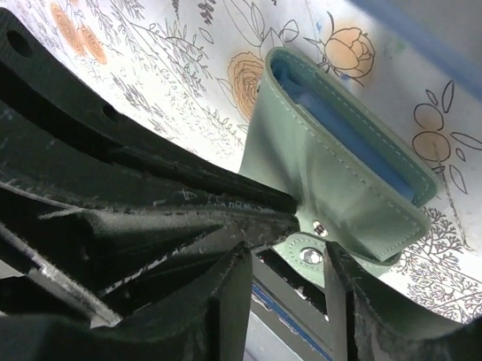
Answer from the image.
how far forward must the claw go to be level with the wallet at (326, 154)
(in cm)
approx. 1.2 centimetres
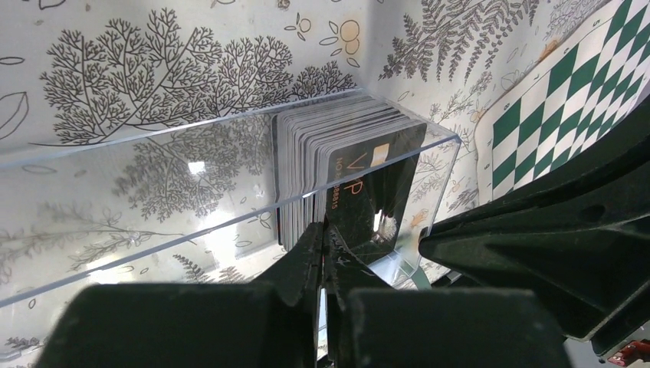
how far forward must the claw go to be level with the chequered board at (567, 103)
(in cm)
approx. 21.1 centimetres
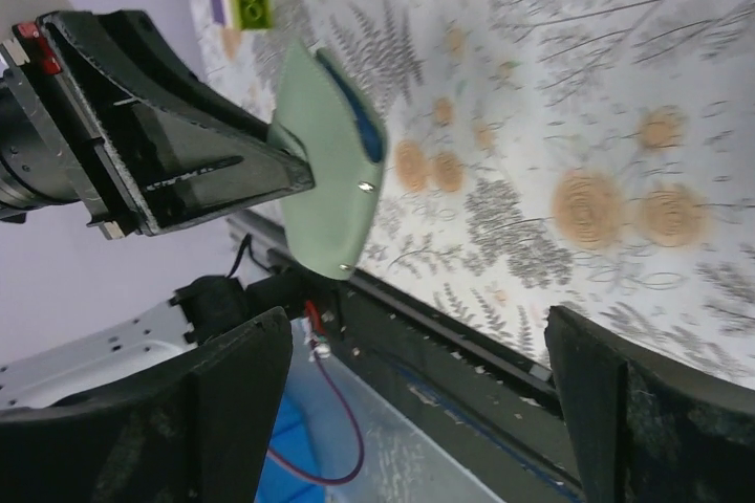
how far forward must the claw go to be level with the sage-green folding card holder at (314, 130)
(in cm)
approx. 10.0 centimetres
